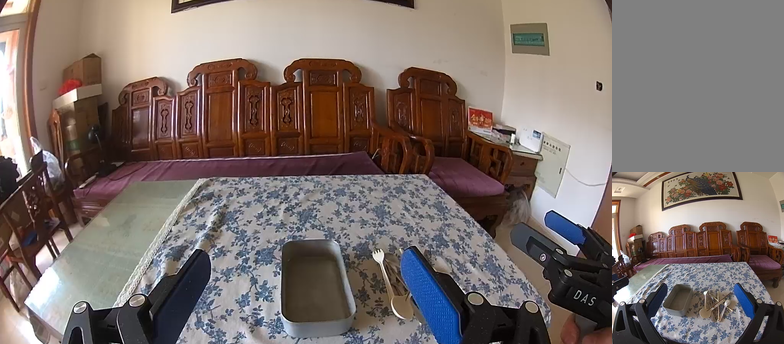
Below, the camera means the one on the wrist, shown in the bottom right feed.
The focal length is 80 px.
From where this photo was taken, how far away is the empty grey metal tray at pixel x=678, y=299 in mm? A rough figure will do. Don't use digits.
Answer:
four hundred thirty-five millimetres
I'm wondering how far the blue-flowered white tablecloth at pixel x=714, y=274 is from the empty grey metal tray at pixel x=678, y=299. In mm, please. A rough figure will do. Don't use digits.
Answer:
three hundred seventy-seven millimetres
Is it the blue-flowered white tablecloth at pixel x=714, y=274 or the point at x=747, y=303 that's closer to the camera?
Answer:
the point at x=747, y=303
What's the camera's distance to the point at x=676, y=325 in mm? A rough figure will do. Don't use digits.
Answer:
two hundred seventy millimetres
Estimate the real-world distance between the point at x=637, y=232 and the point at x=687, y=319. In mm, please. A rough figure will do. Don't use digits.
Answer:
two thousand three hundred fifty-eight millimetres
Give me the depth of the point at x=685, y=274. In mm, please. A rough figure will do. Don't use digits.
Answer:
seven hundred twenty-six millimetres
